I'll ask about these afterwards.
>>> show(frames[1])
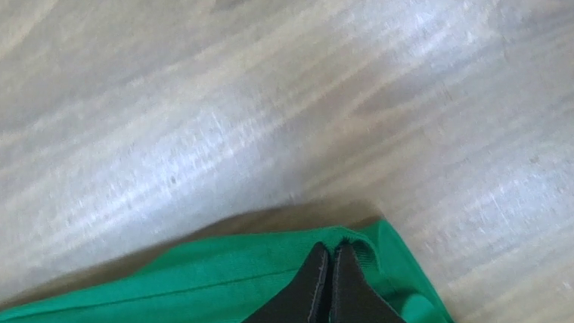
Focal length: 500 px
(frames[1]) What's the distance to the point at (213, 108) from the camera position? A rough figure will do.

Around 19 cm.

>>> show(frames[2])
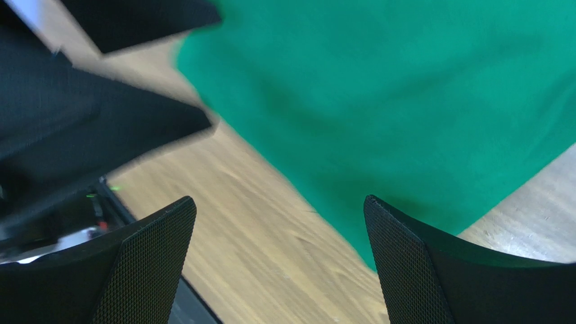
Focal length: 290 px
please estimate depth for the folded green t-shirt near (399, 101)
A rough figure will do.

19 cm.

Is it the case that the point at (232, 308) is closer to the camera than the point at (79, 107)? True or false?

false

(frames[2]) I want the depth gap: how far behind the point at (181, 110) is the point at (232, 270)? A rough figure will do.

Roughly 23 cm.

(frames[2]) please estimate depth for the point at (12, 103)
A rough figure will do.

Its depth is about 9 cm.

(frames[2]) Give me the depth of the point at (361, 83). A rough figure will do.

It's 20 cm away.

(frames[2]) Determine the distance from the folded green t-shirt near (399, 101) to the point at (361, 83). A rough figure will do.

Best guess: 3 cm.

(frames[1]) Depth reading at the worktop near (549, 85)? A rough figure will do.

Somewhere near 18 cm.

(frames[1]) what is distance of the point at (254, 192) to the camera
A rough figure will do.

Depth: 20 cm.

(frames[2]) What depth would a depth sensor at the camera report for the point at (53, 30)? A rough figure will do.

Estimated at 43 cm.

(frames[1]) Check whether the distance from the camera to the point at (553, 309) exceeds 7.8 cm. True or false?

true

